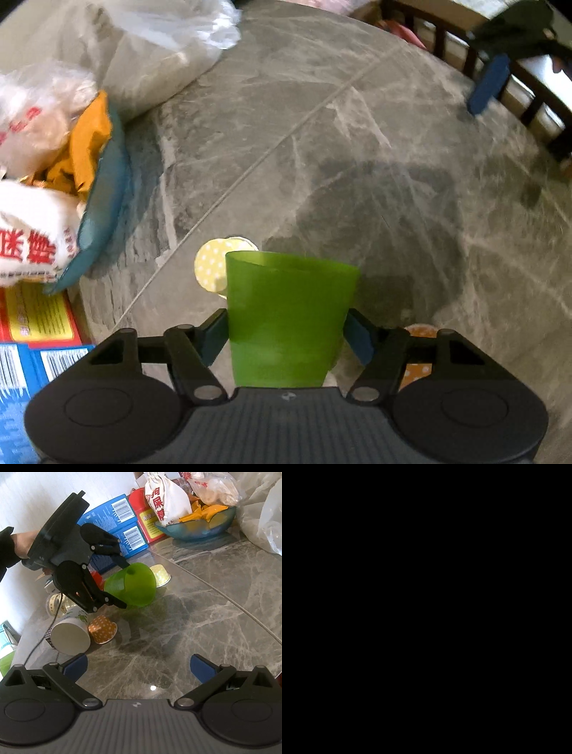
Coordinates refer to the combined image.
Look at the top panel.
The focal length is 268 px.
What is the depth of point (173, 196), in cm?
24.2
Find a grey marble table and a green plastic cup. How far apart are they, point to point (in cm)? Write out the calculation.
Grey marble table: pixel (357, 161), depth: about 18.6 cm
Green plastic cup: pixel (286, 318), depth: about 12.7 cm
Difference in the image plane: about 11.4 cm
Depth difference = 18.6 - 12.7 = 5.9 cm
Total distance = sqrt(difference in the image plane^2 + depth difference^2) = sqrt(11.4^2 + 5.9^2) = 12.8 cm
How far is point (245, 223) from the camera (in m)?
0.210
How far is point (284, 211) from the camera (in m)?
0.200
